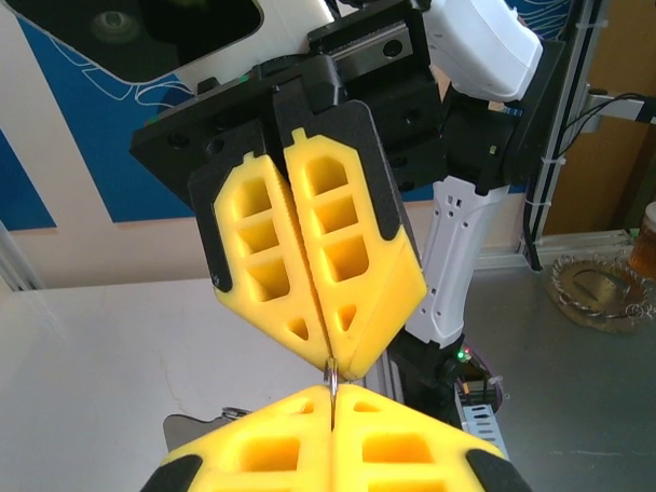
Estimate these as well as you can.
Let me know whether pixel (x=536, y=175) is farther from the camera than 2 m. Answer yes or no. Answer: no
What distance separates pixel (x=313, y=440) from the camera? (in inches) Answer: 2.7 in
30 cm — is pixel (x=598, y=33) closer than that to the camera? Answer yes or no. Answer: no
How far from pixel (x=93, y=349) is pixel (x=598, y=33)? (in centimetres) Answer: 92.1 cm
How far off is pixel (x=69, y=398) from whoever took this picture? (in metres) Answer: 0.651 m
